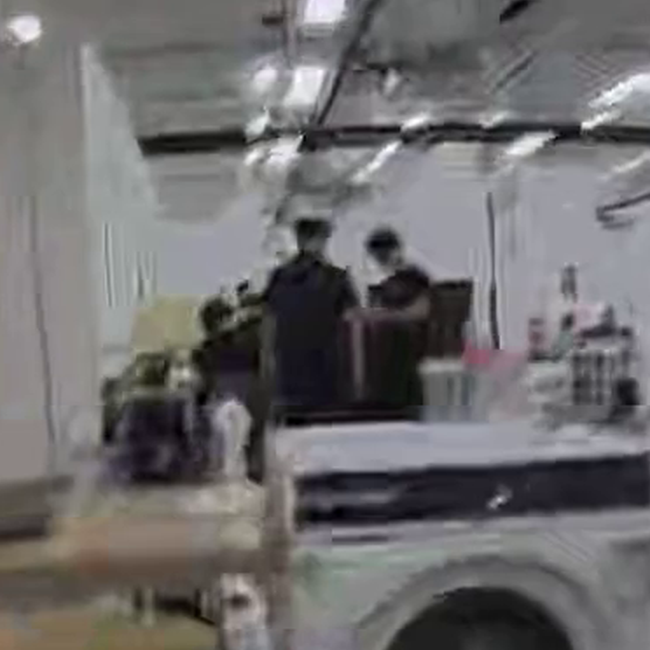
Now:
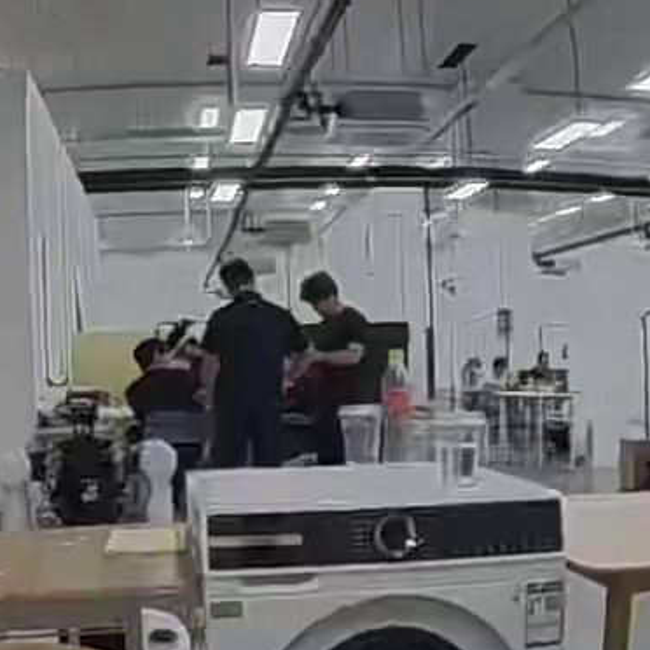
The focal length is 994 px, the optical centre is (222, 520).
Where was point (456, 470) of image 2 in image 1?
[544, 427]
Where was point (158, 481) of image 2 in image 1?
[233, 444]
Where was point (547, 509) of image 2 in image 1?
[638, 465]
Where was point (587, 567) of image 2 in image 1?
out of view
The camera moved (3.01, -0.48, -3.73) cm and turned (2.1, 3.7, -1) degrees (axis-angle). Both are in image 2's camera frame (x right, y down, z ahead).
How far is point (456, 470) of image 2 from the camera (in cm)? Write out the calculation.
Match in image 1: (544, 427)
Lens distortion: too large to triangulate
Depth ≈ 164.4 cm
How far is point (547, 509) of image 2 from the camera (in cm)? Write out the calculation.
Match in image 1: (638, 465)
Lens distortion: too large to triangulate
Depth ≈ 153.2 cm
